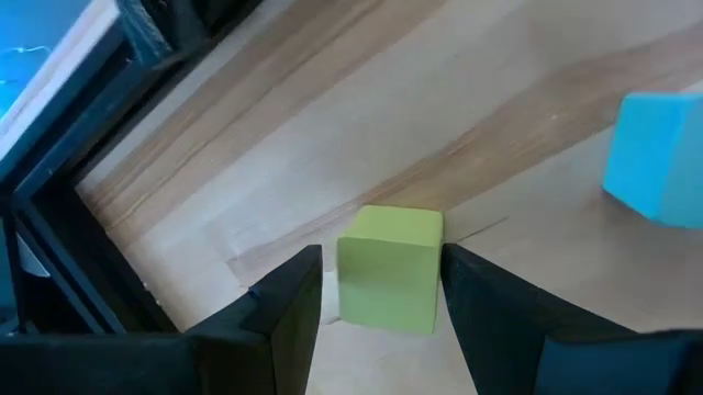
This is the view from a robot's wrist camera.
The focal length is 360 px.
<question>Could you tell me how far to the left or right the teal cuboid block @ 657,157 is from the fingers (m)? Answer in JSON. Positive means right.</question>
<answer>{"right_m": 0.059}</answer>
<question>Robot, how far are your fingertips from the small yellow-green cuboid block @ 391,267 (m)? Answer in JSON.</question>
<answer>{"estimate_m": 0.006}</answer>
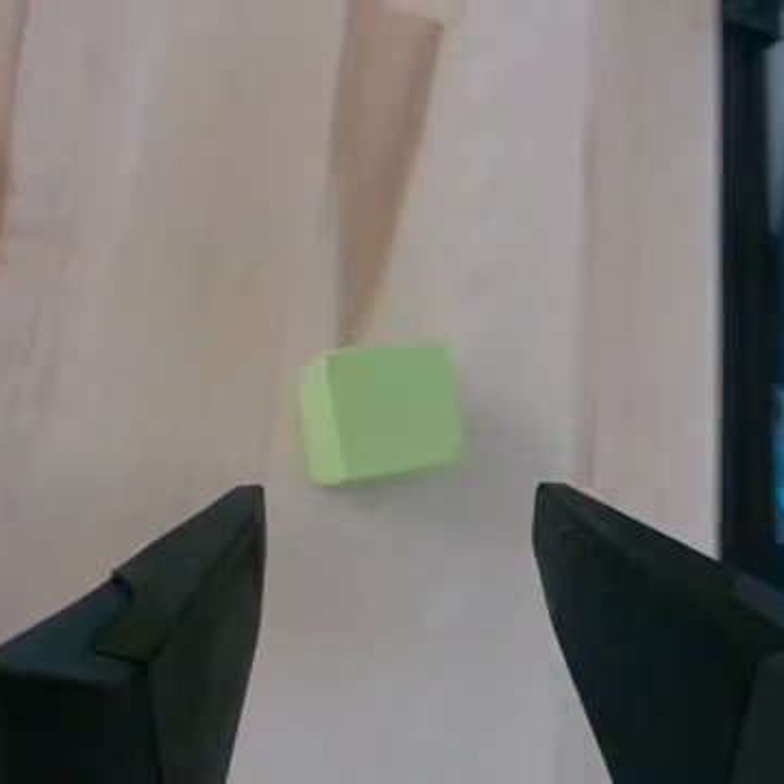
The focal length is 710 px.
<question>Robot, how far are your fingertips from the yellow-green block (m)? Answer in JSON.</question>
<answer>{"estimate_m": 0.051}</answer>
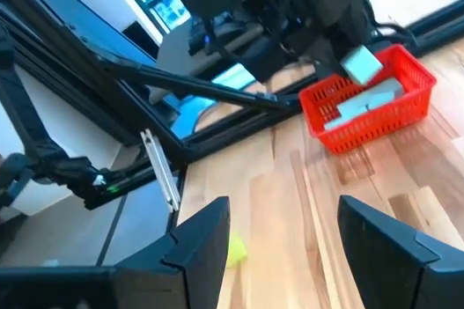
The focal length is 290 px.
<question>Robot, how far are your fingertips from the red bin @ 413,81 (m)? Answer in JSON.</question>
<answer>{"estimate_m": 0.337}</answer>
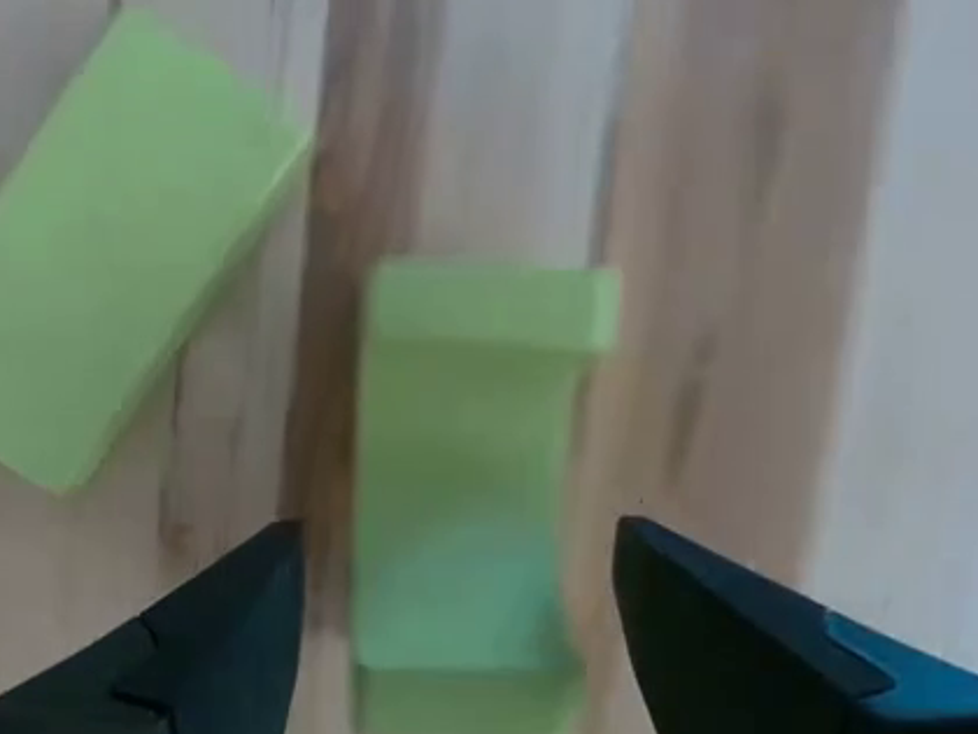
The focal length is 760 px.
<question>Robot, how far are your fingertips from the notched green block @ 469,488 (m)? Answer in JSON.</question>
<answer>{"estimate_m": 0.010}</answer>
